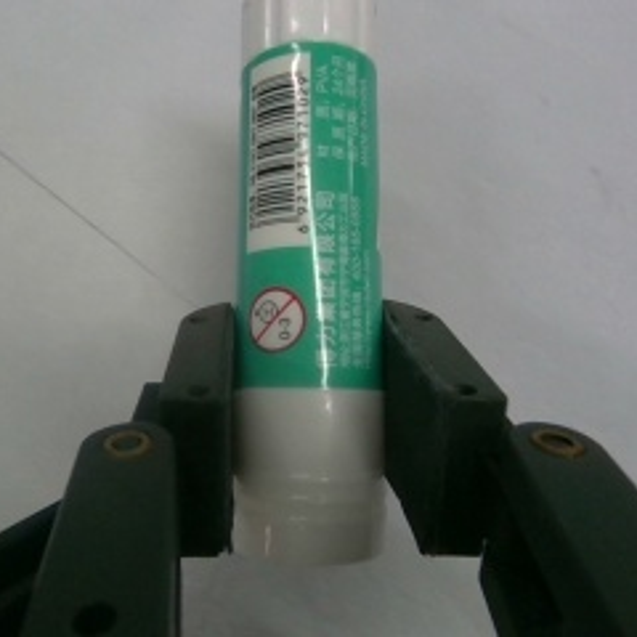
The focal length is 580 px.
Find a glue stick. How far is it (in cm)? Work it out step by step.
Position in the image: (311, 388)
Edges: (240, 282), (378, 282)
Size in the image = 378 - 240 = 138 px
True size ≈ 1.9 cm
Distance = focal length × true size / size in the image = 580 × 1.9 / 138 = 8.0 cm
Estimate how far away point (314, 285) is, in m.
0.08
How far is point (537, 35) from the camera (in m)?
0.15
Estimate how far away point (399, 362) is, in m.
0.08
